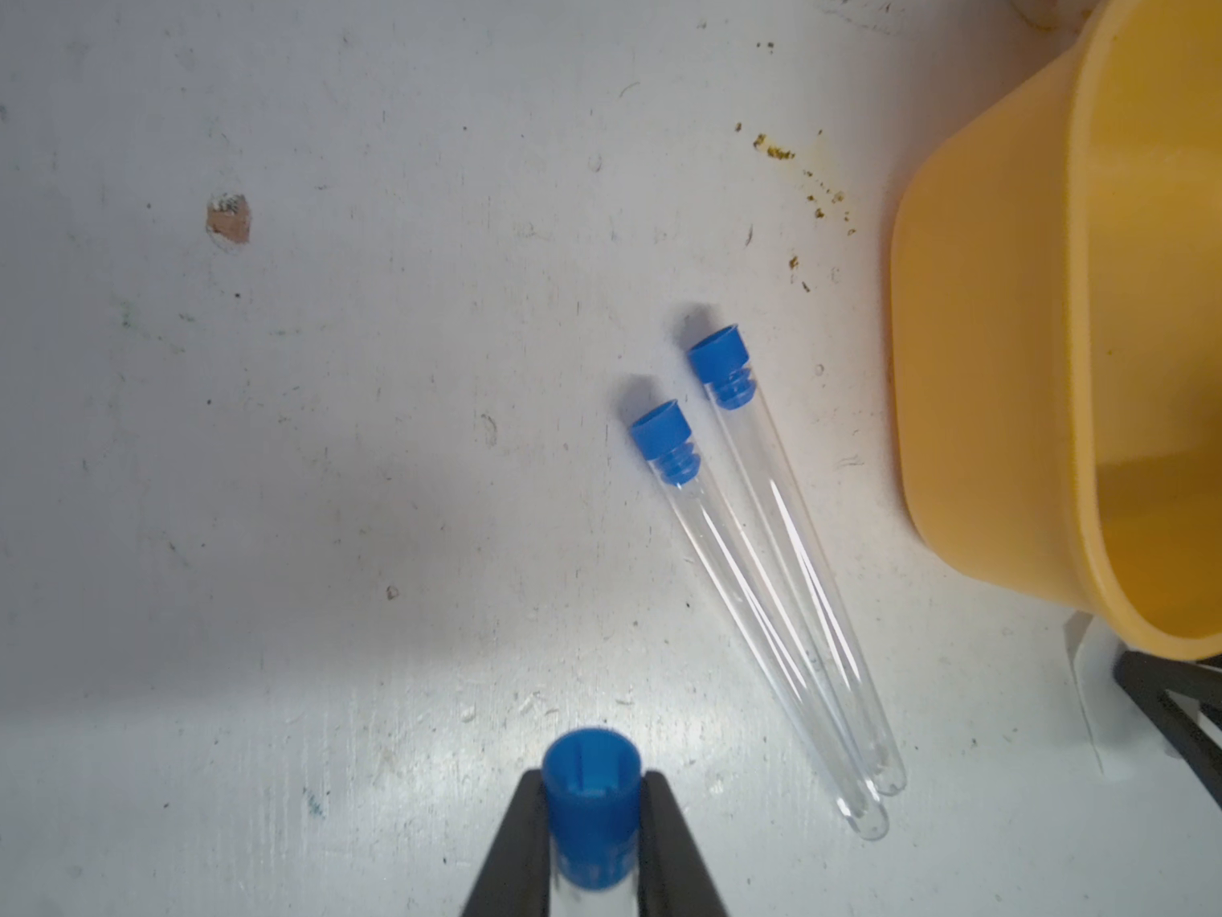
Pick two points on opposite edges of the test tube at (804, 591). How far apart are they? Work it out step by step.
Actual span ~ 16.6 cm
Opposite edges: (707, 338), (883, 794)
Span in the image = sqrt((883 - 707)**2 + (794 - 338)**2) = 489 px
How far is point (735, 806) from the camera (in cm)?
18.0
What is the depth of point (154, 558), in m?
0.131
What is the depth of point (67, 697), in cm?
12.7
